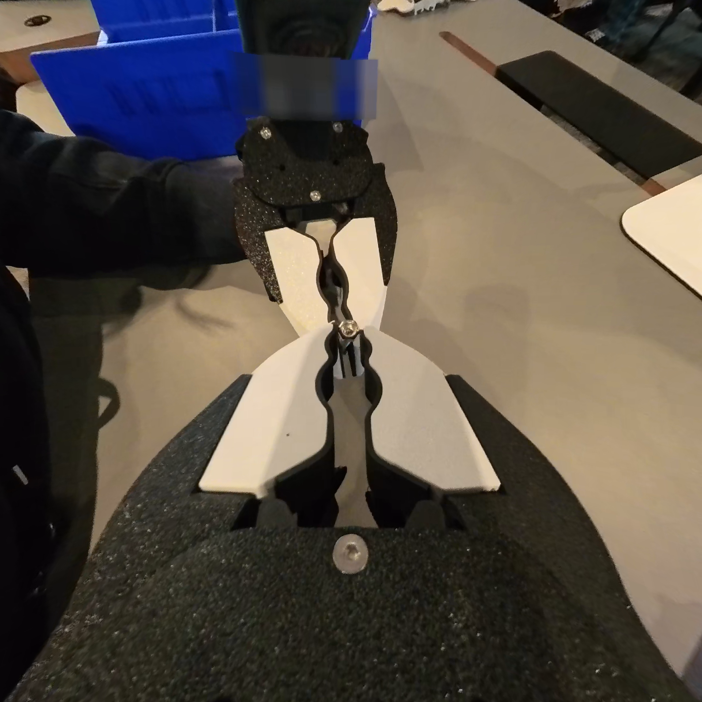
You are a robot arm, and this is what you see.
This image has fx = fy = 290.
- Need depth of the black mat located at x=607, y=114 from the camera. Answer in inches.
- 14.0 inches
- Need depth of the silver hex nut located at x=348, y=329 from the camera. Answer in inches.
- 5.9 inches
- Need depth of point x=355, y=459 from the camera. Answer in inches.
- 8.0 inches
- Need depth of the white board located at x=668, y=227 from the camera. Answer in inches.
- 10.9 inches
